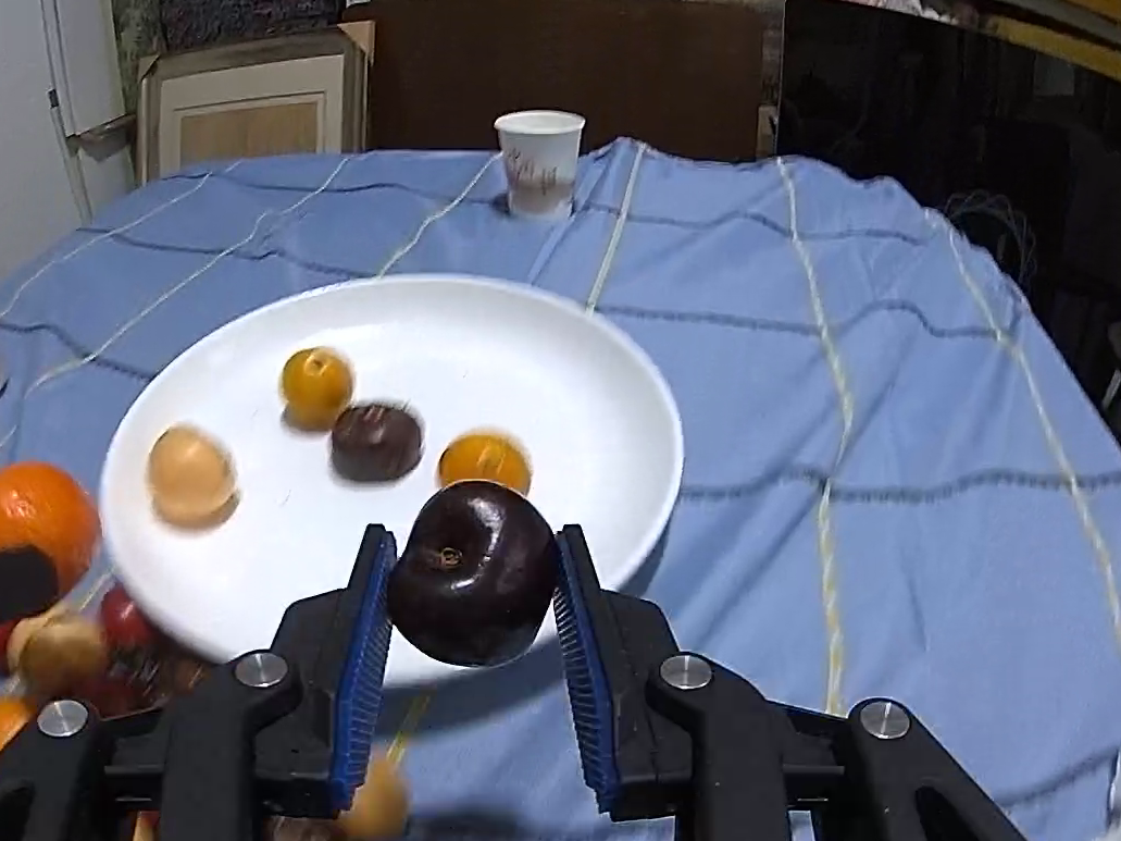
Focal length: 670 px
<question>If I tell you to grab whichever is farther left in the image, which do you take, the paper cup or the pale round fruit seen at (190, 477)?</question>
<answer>the pale round fruit</answer>
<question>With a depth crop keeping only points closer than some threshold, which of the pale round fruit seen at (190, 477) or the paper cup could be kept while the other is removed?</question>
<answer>the pale round fruit</answer>
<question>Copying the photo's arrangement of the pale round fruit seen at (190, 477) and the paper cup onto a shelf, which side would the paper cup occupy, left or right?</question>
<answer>right</answer>
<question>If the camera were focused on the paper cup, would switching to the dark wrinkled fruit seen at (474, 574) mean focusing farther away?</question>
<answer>no</answer>
